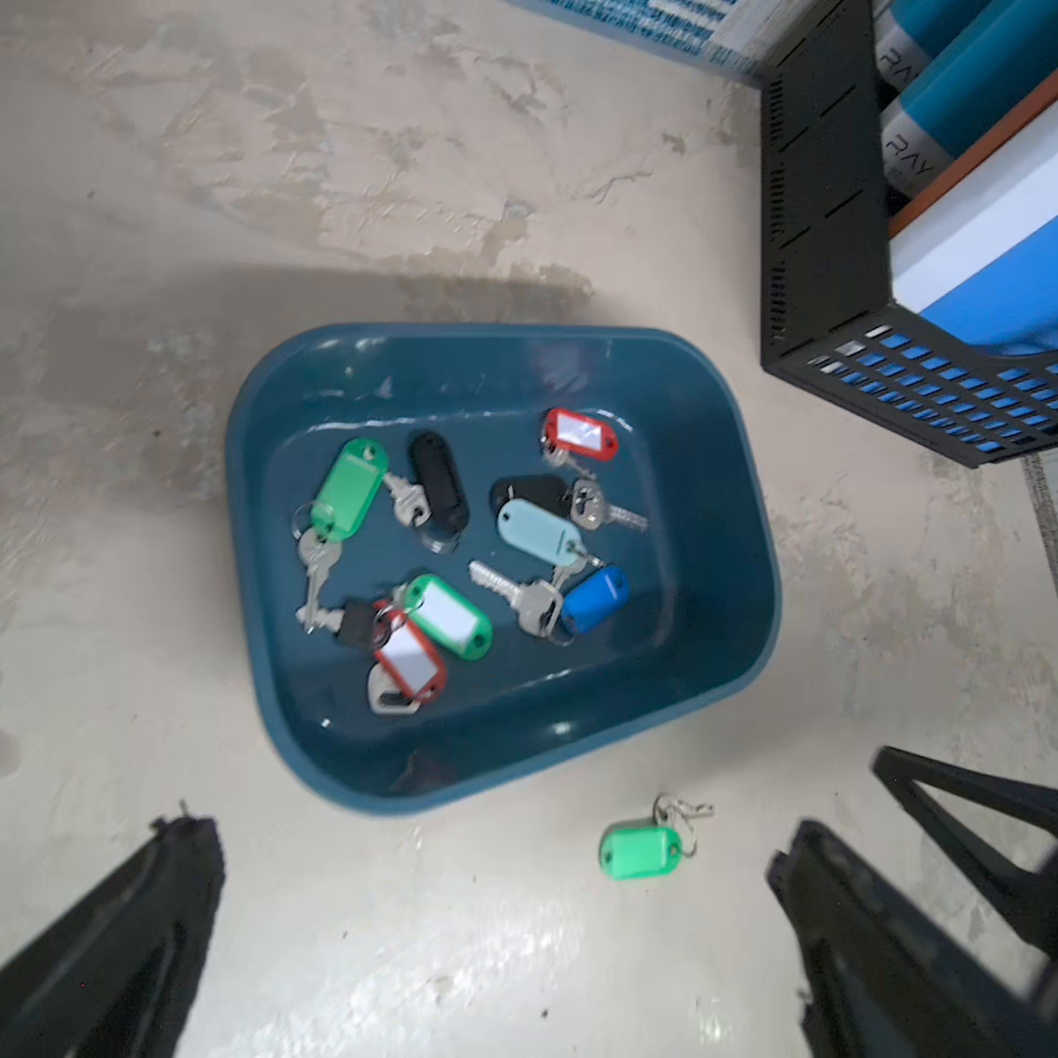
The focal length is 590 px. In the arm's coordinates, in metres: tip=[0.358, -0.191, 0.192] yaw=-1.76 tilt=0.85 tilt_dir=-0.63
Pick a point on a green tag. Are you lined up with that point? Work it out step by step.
Green tag: at (361, 465)
Going straight down, the gripper lands at: (352, 773)
Gap right in the picture ≈ 0.007 m
Gap up in the picture ≈ 0.116 m
Picture right, in the arm's axes = (cos(yaw), sin(yaw)) = (cos(-1.76), sin(-1.76)) = (-0.188, -0.982)
Picture up, in the arm's axes = (-sin(yaw), cos(yaw)) = (0.982, -0.188)
Move = gap right × picture right + gap up × picture up = 0.007 × (-0.188, -0.982) + 0.116 × (0.982, -0.188) = (0.113, -0.029) m
Target = tip + move = (0.358, -0.191) + (0.113, -0.029) = (0.471, -0.220) m
Length of the move = √(0.113² + (-0.029)²) = 0.117 m
Lined up (within 0.02 m)? 0.117 ≥ 0.02, so no
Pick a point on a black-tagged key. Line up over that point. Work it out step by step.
Black-tagged key: at (543, 490)
Going straight down, the gripper lands at: (352, 773)
Gap right in the picture ≈ 0.103 m
Gap up in the picture ≈ 0.120 m
Picture right, in the arm's axes = (cos(yaw), sin(yaw)) = (cos(-1.76), sin(-1.76)) = (-0.188, -0.982)
Picture up, in the arm's axes = (-sin(yaw), cos(yaw)) = (0.982, -0.188)
Move = gap right × picture right + gap up × picture up = 0.103 × (-0.188, -0.982) + 0.120 × (0.982, -0.188) = (0.098, -0.124) m
Target = tip + move = (0.358, -0.191) + (0.098, -0.124) = (0.456, -0.315) m
Length of the move = √(0.098² + (-0.124)²) = 0.158 m
Lined up before the move (within 0.02 m)? 0.158 ≥ 0.02, so no
